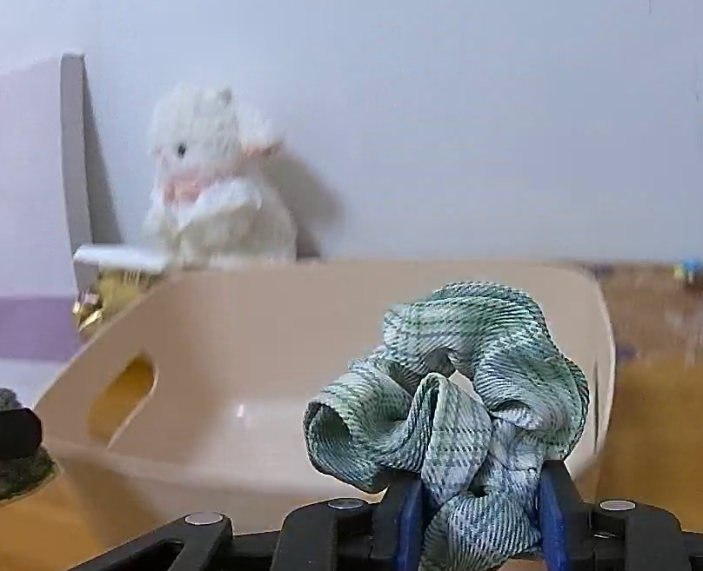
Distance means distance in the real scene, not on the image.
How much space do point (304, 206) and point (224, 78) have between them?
17.1 centimetres

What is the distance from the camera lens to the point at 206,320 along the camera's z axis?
46.1 centimetres

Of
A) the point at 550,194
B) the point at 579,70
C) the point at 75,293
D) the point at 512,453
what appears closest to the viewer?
the point at 512,453

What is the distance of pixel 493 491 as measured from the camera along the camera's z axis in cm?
12.5

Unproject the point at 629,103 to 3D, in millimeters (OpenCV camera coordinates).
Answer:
(258, -179, 564)

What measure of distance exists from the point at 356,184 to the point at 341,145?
46 mm

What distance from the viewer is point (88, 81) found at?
742 millimetres

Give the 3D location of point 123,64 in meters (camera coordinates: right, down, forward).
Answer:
(-0.281, -0.262, 0.717)

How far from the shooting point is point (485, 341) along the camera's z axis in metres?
0.137

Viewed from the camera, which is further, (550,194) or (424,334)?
(550,194)

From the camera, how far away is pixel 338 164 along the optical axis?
2.268 feet

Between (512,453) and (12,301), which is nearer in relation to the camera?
(512,453)

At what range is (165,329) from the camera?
17.50 inches

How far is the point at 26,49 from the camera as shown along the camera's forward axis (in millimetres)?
750

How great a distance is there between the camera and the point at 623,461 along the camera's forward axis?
1.223 ft

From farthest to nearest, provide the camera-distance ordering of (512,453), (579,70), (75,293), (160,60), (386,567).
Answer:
1. (75,293)
2. (160,60)
3. (579,70)
4. (512,453)
5. (386,567)

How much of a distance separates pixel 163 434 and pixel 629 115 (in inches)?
19.49

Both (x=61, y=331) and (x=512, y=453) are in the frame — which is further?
(x=61, y=331)

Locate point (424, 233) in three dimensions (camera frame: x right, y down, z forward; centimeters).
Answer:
(7.7, -5.6, 69.5)

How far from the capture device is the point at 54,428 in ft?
1.083

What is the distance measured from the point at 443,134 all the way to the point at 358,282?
0.278 meters

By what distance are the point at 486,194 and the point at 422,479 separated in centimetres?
55.7

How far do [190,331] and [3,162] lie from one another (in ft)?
1.624
